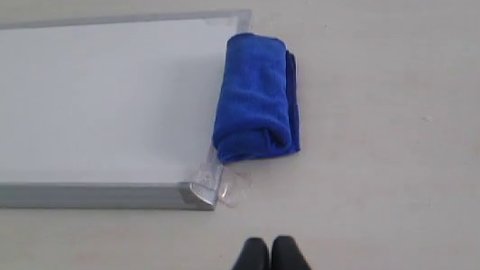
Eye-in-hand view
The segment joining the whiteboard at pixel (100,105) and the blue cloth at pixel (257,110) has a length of 19.8 centimetres.
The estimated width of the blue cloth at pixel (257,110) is 7.9 centimetres.
